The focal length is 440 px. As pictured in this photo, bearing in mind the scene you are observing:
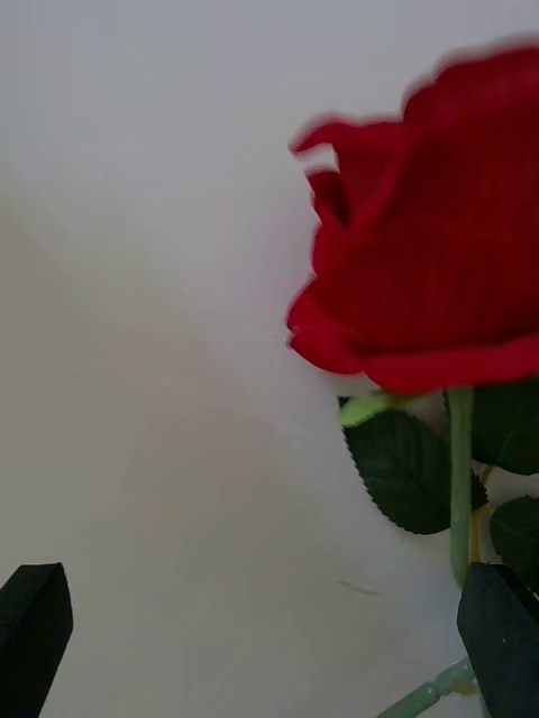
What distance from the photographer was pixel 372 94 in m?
0.14

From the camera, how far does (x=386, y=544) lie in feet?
0.50

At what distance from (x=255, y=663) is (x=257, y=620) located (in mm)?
17

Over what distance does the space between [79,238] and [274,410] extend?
0.08 m

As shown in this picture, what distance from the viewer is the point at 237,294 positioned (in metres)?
0.14

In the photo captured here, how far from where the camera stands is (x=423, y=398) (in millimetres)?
147

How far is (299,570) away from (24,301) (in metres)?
0.13

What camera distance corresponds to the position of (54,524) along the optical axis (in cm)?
14.7

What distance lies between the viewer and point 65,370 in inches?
5.57

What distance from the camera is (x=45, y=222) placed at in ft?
0.45

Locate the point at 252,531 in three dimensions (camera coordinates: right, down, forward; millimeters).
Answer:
(-5, 59, 150)

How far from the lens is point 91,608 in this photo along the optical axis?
0.496ft

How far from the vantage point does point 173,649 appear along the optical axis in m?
0.15

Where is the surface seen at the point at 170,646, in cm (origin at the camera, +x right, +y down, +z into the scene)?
(-3.4, 10.2, 15.4)

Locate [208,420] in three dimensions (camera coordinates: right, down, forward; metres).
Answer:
(-0.019, 0.020, 0.145)

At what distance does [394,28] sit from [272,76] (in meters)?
0.04

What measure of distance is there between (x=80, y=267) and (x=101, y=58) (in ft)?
0.21

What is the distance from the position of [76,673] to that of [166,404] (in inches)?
4.04
